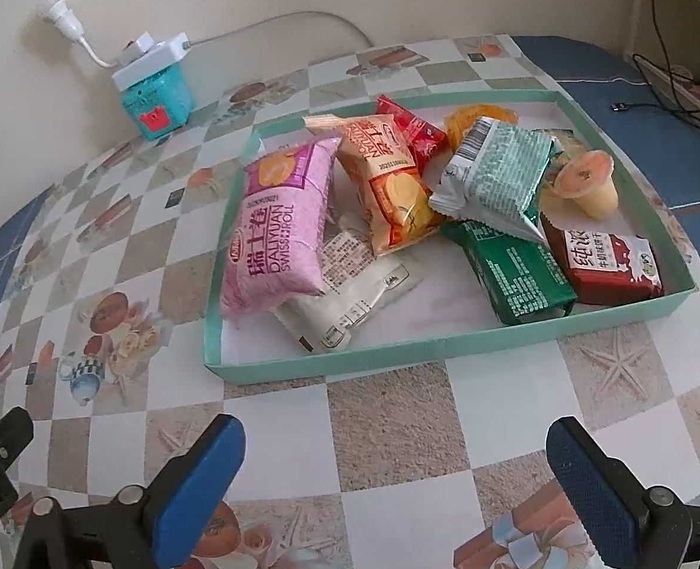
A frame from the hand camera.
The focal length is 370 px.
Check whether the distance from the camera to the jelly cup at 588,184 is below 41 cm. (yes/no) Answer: yes
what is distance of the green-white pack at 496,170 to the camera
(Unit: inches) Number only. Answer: 7.1
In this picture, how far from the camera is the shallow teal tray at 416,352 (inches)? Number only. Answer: 7.0
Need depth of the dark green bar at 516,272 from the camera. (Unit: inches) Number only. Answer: 7.0
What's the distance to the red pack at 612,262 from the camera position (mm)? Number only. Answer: 169
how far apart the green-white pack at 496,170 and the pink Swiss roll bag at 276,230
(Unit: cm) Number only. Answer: 11.9
